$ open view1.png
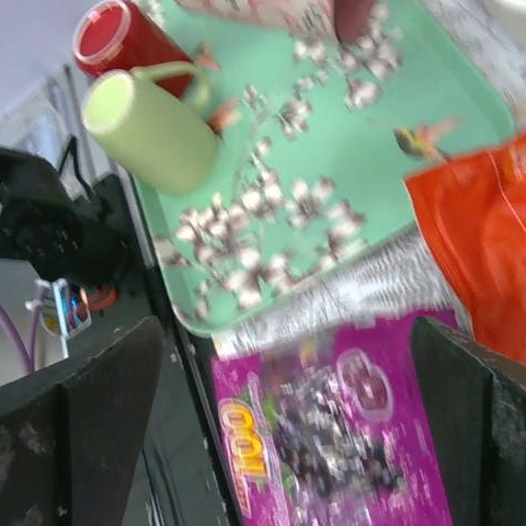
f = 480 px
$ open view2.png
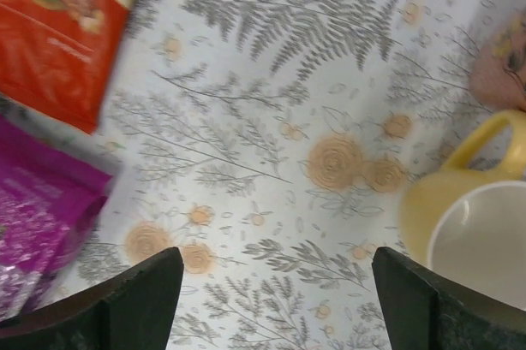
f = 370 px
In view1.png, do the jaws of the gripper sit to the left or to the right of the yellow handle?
right
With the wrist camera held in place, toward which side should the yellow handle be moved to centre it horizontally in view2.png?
left
